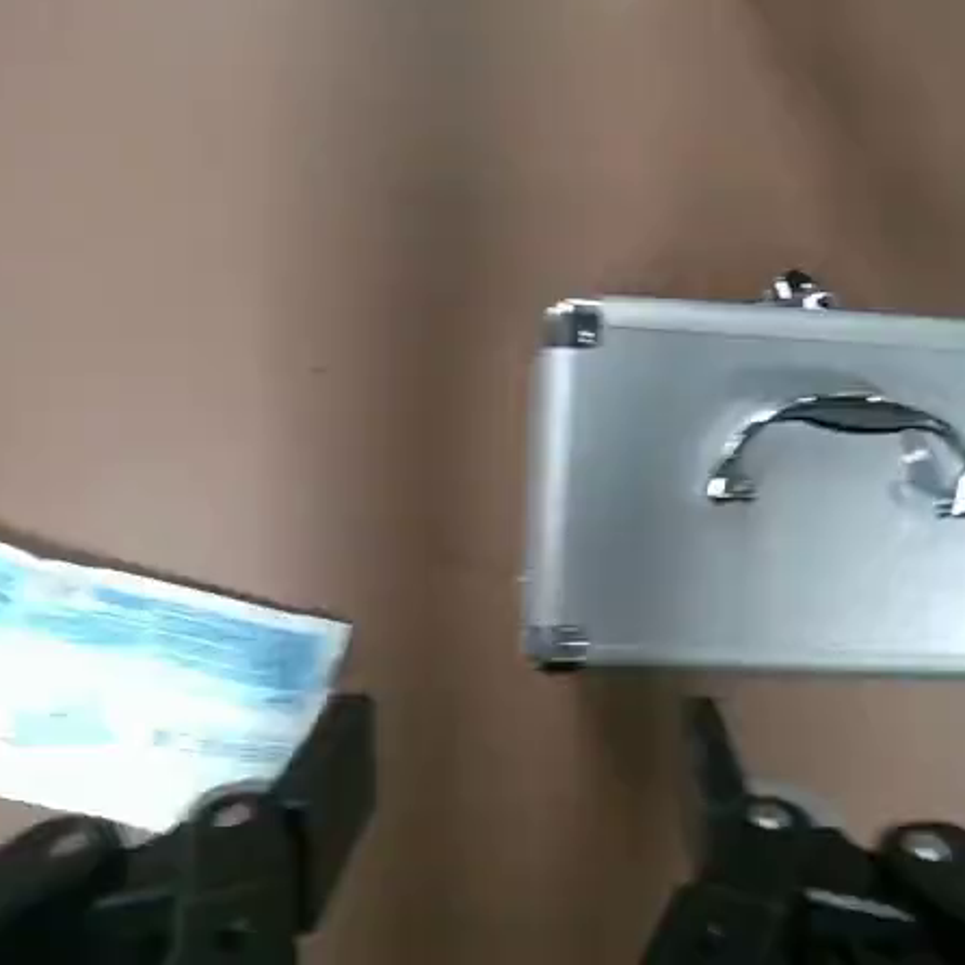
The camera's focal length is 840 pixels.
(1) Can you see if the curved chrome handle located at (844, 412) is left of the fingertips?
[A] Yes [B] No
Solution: [B]
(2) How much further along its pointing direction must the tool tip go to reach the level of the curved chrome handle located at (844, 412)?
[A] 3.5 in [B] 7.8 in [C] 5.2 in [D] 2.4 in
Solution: [B]
